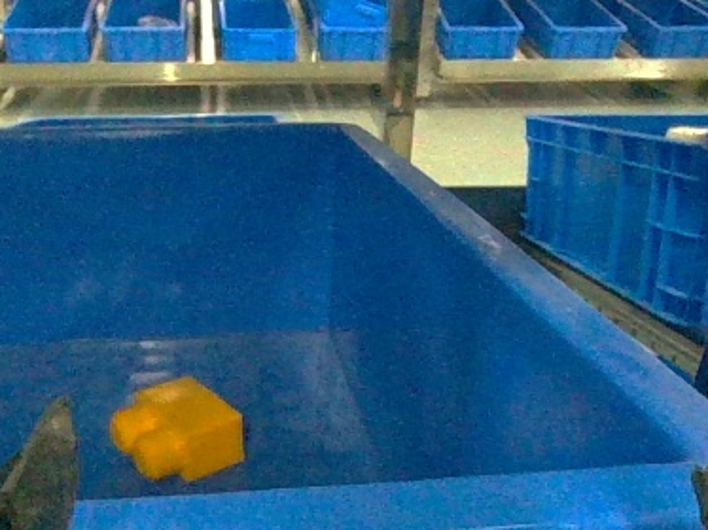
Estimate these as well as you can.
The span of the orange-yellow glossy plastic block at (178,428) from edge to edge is 69 millimetres.
